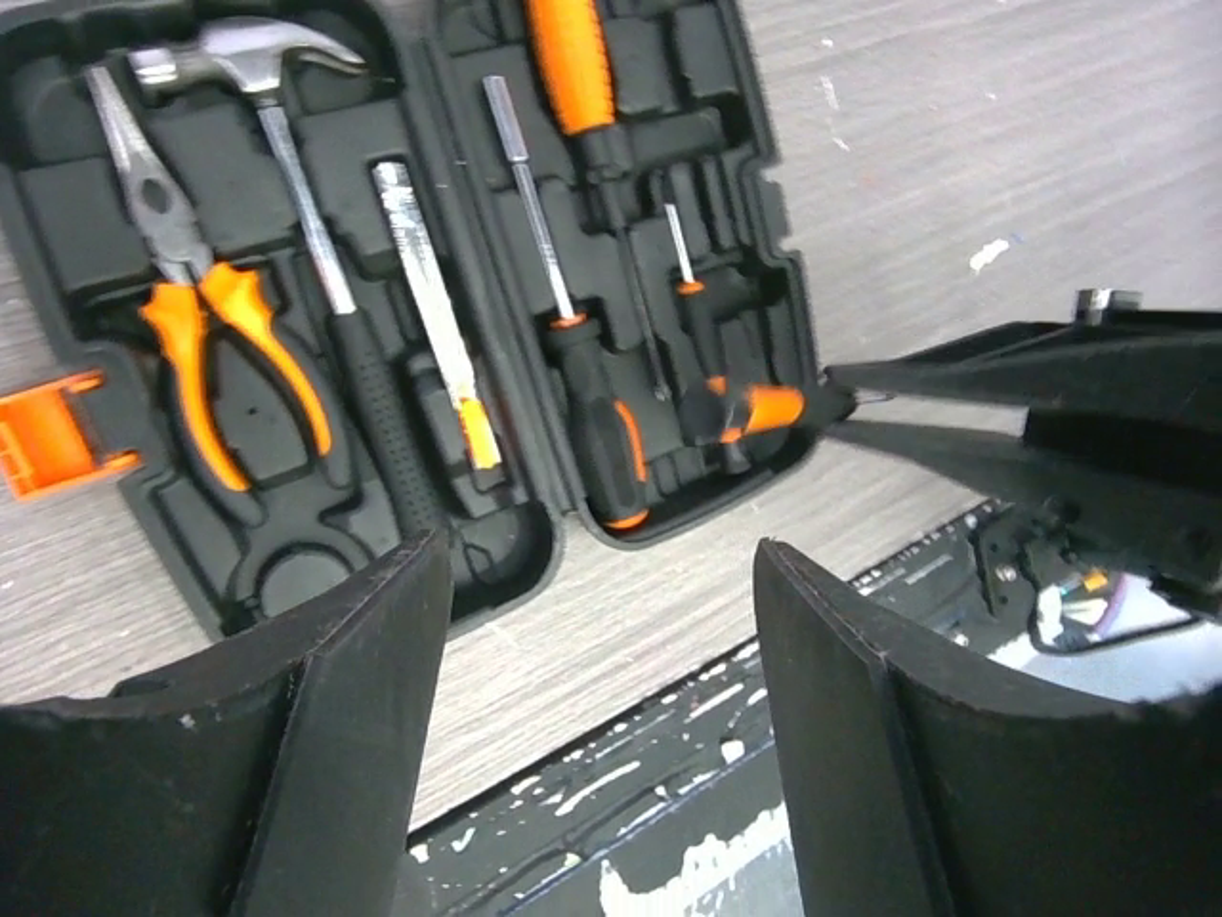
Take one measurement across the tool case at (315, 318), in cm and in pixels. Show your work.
Real span: about 31.1 cm
Edge pixels: (41, 318), (808, 318)
Apparent span = 808 - 41 = 767 px
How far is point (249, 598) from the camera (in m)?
0.297
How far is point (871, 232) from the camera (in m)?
0.419
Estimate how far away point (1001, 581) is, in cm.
49.9
